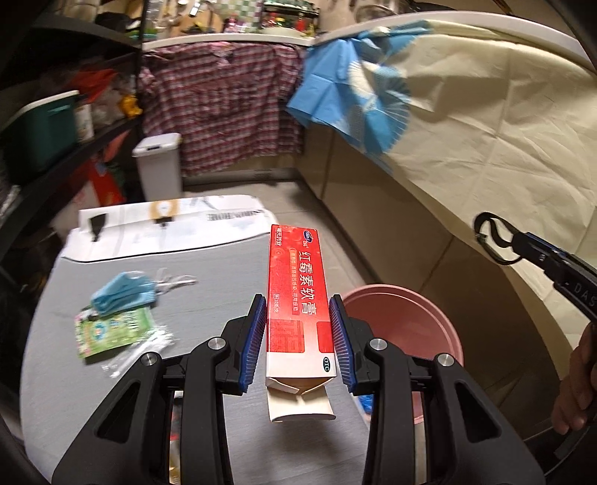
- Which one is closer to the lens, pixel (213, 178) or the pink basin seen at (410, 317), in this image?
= pink basin seen at (410, 317)
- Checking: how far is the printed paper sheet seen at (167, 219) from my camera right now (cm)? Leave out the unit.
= 38.4
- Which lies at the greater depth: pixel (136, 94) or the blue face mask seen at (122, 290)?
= pixel (136, 94)
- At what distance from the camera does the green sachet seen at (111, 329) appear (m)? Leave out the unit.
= 0.198
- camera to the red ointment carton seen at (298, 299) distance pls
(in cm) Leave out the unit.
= 12.0
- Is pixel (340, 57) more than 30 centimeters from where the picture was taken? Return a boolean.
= True
